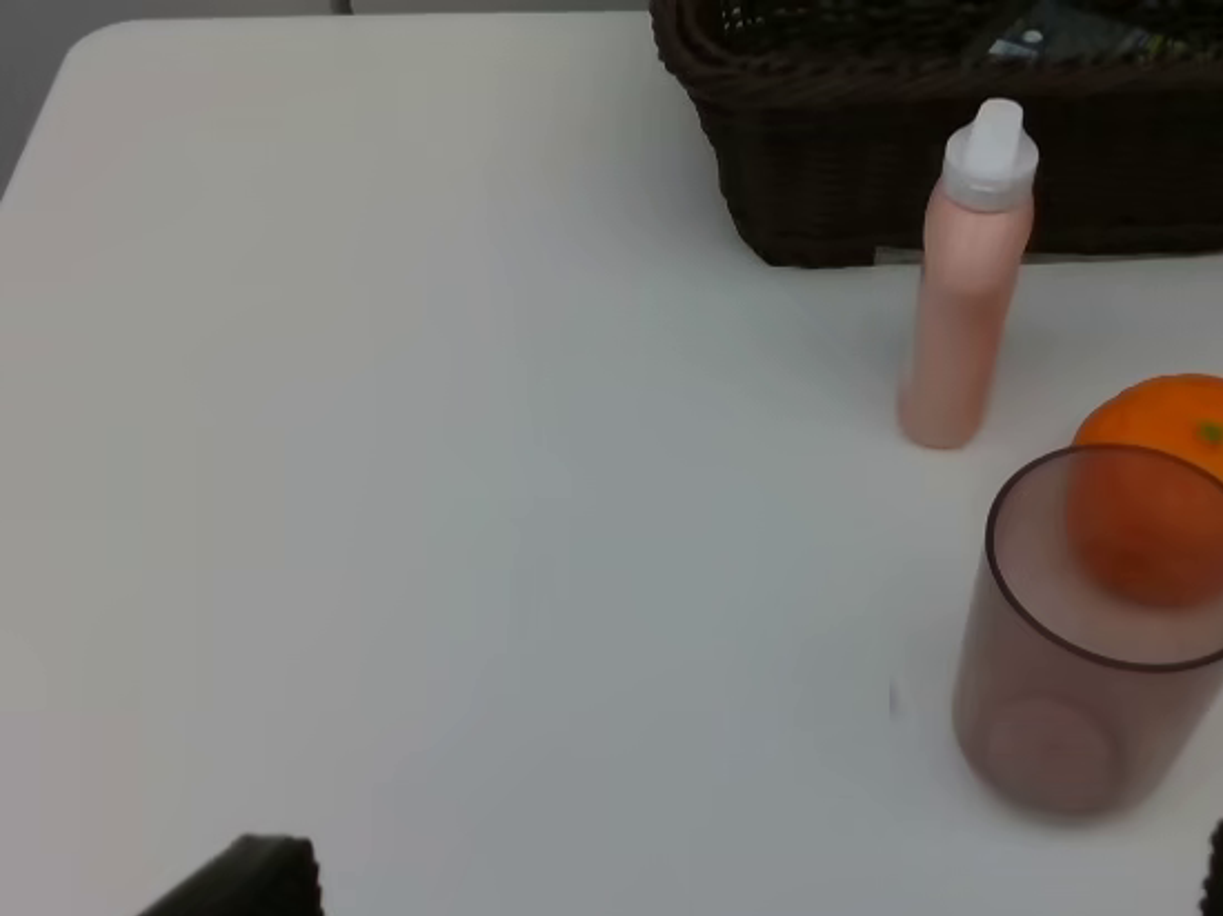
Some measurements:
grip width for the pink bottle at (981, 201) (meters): 0.030
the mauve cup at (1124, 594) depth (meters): 0.379
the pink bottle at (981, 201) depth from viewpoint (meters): 0.411
